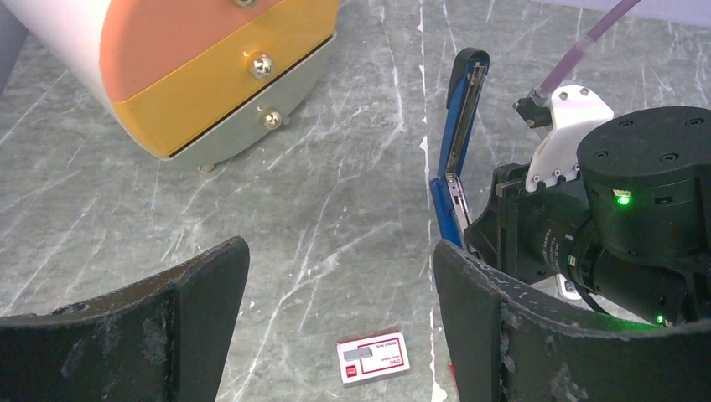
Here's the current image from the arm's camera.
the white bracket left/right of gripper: right
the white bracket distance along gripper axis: 12 cm
